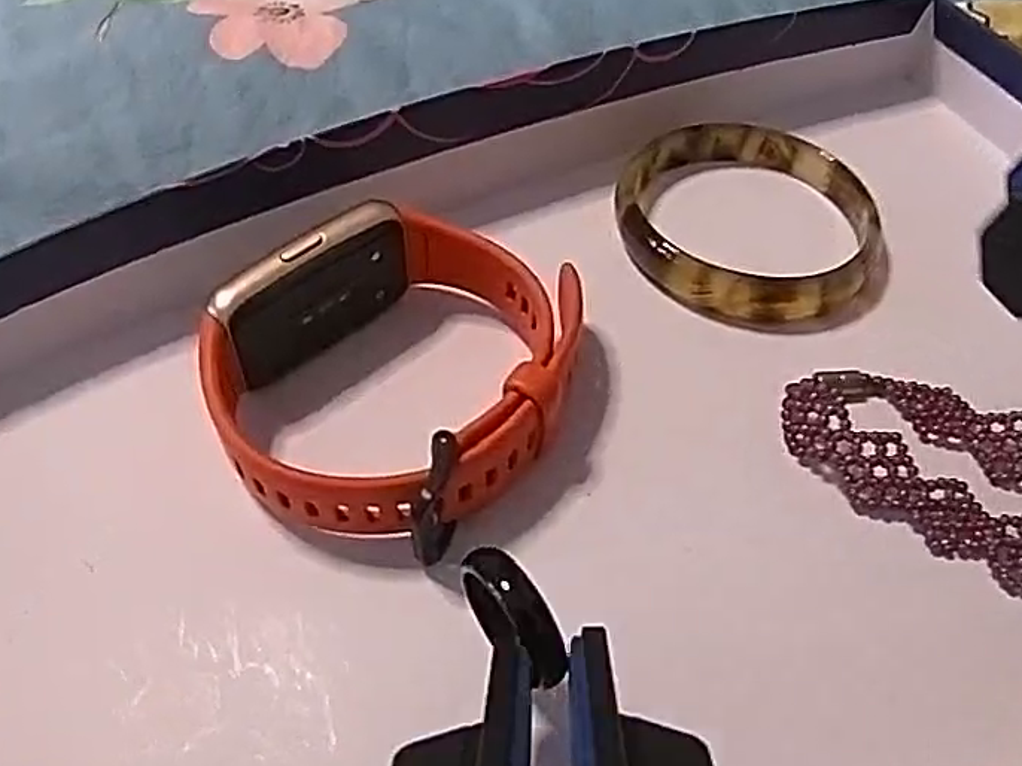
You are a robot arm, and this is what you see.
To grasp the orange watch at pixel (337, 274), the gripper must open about 66 millimetres.
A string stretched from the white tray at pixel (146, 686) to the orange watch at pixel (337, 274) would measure 84 millimetres.
